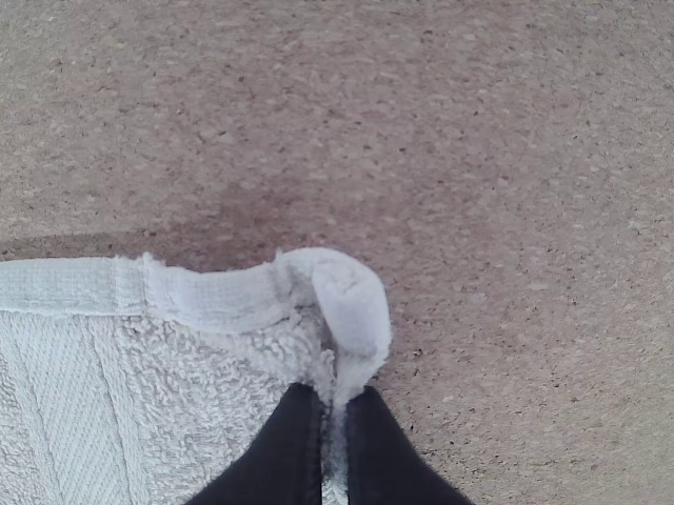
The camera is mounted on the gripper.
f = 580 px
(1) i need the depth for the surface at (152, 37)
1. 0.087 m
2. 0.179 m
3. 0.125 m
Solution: 1.
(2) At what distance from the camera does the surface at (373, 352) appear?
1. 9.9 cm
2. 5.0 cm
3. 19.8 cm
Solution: 1.
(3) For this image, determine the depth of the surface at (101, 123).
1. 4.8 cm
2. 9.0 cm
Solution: 2.
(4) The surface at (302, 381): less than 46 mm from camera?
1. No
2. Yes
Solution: 1.
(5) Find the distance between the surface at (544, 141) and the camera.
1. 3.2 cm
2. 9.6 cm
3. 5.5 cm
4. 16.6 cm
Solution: 2.
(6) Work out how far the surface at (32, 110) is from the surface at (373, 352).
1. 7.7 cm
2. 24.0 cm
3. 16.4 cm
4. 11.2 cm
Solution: 1.
